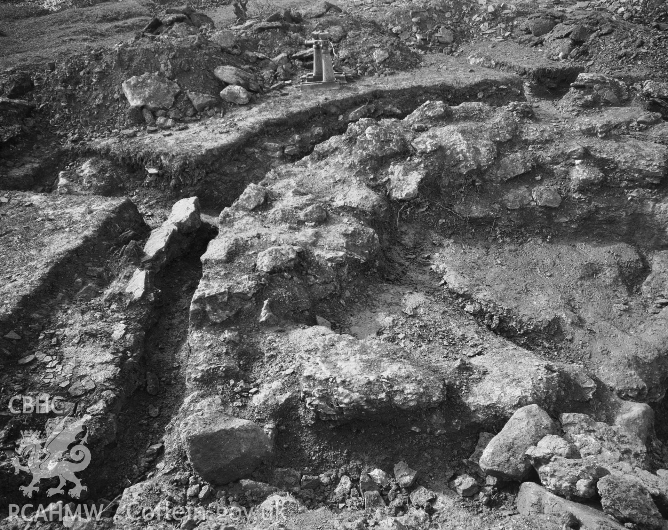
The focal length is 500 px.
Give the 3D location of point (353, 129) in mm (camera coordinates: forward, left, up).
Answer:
(6508, -254, 1748)

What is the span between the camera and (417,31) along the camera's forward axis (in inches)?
388

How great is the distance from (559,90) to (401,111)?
8.63 feet

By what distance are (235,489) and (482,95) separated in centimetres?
671

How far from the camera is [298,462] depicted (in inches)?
156

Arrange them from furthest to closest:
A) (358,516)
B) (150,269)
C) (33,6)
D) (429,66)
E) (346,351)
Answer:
(33,6) > (429,66) > (150,269) > (346,351) > (358,516)

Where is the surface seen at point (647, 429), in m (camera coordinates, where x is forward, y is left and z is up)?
(4.27, -2.65, -1.39)

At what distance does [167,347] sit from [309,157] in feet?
10.2

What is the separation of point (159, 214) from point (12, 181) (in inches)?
85.8

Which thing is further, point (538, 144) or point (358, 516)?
point (538, 144)

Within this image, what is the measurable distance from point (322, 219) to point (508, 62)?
17.4 ft

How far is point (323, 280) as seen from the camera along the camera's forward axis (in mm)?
5008

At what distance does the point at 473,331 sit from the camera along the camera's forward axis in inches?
191

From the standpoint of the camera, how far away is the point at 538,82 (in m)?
8.16

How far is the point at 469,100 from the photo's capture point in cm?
787

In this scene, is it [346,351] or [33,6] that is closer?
[346,351]

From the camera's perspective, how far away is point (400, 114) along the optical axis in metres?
7.77

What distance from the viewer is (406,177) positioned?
6.10 metres

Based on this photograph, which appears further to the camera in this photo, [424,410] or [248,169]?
[248,169]

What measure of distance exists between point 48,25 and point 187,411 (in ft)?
33.5

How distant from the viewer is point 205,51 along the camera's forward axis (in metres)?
8.39

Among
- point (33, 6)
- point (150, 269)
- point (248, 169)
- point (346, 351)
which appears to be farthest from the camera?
point (33, 6)

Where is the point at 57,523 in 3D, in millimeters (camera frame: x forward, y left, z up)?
(3666, 2009, -1879)
